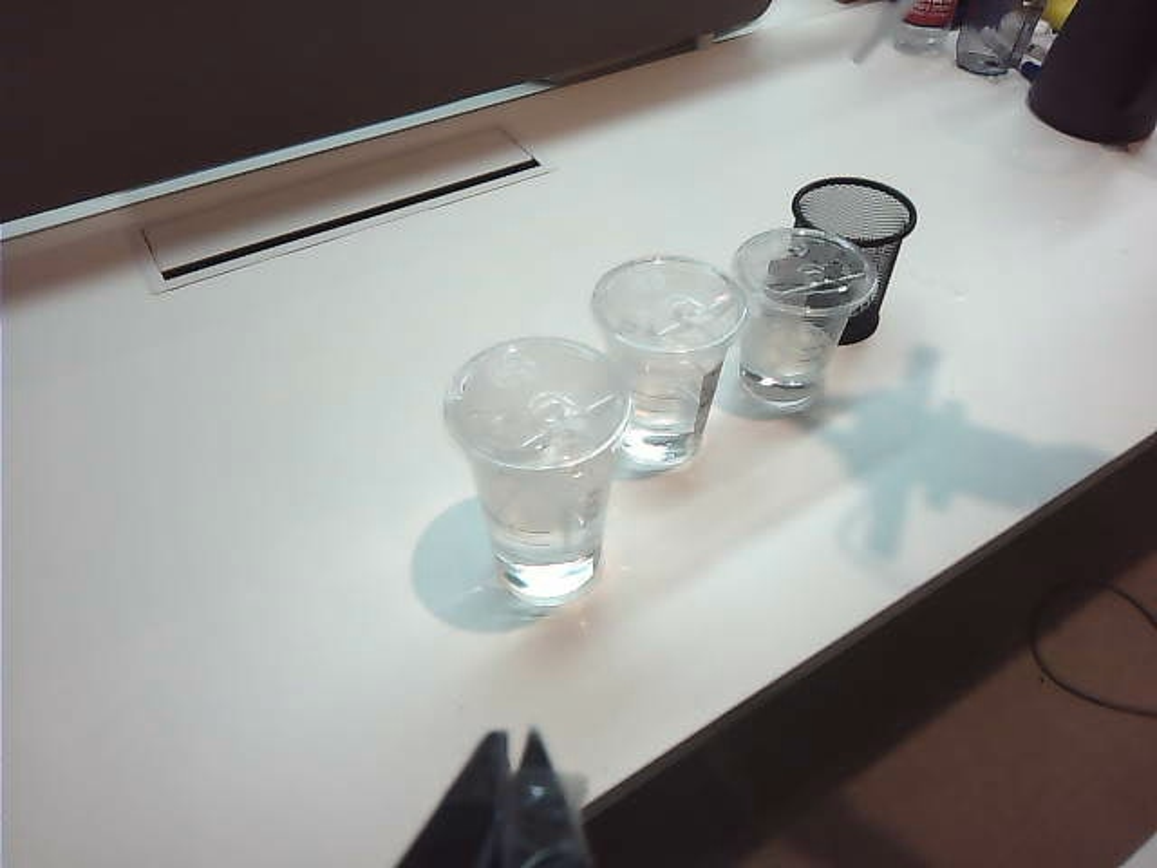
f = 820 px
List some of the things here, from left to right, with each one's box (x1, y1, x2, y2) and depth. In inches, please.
black monitor: [0, 0, 770, 230], 28.3 in
clear plastic cup: [445, 338, 629, 606], 15.9 in
clear plastic cup: [591, 255, 745, 470], 19.4 in
clear plastic cup: [734, 228, 877, 412], 21.3 in
black mesh pen holder: [792, 177, 917, 344], 25.2 in

